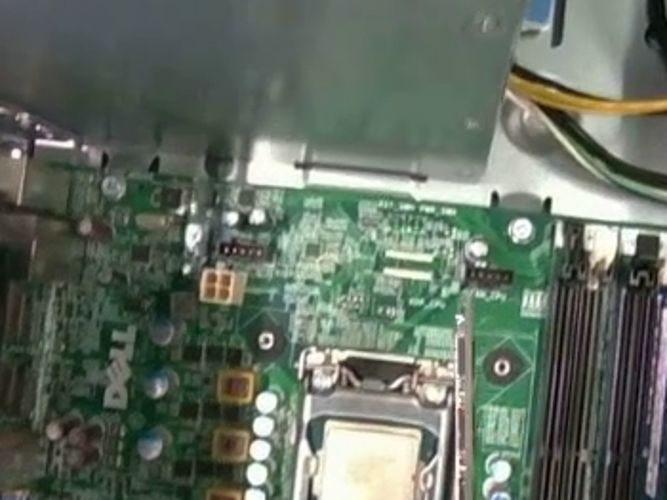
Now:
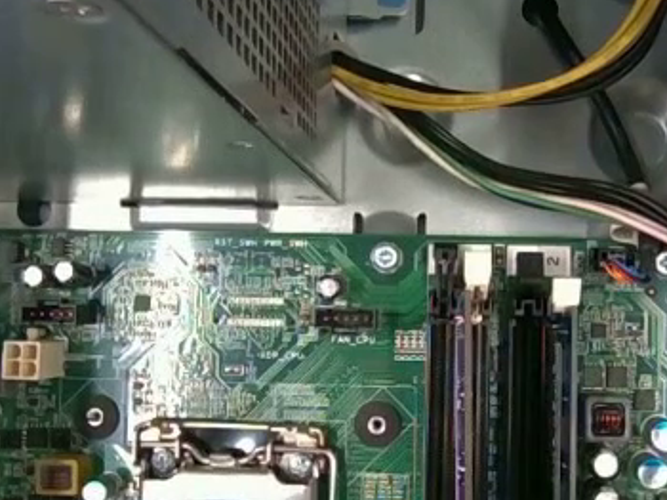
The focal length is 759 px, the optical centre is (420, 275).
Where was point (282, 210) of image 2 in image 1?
[430, 183]
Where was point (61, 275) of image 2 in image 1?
[255, 220]
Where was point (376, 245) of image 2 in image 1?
[515, 218]
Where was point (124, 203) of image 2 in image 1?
[298, 165]
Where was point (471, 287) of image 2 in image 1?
[596, 259]
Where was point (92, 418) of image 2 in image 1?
[263, 342]
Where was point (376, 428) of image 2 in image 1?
[501, 370]
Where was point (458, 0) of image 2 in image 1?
[591, 22]
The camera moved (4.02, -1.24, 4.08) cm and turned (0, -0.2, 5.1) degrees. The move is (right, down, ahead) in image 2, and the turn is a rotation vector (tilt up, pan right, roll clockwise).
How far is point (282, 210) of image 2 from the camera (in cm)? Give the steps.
Match in image 1: (430, 183)
Lens distortion: small
Without the rotation = (430, 183) rotated by (0, 0.2, -5.1) degrees = (424, 182)
Parallax in x = 424 - 282 = 142 px
Pixels from centre = 424 - 420 = 4 px
Depth = (focal length * move right - pixels from centre * move ahead) / parallax = (759 * 4.02 - 4 * 4.08) / 142 = (3051.18 - 16.32) / 142 = 3034.86 / 142 = 21.4 cm
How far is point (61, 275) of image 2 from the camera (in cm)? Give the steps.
Match in image 1: (255, 220)
Lens distortion: small
Without the rotation = (255, 220) rotated by (0, 0.2, -5.1) degrees = (254, 235)
Parallax in x = 254 - 61 = 193 px
Pixels from centre = 254 - 420 = -166 px
Depth = (focal length * move right - pixels from centre * move ahead) / parallax = (759 * 4.02 - (-166) * 4.08) / 193 = (3051.18 - (-677.28)) / 193 = 3728.46 / 193 = 19.3 cm
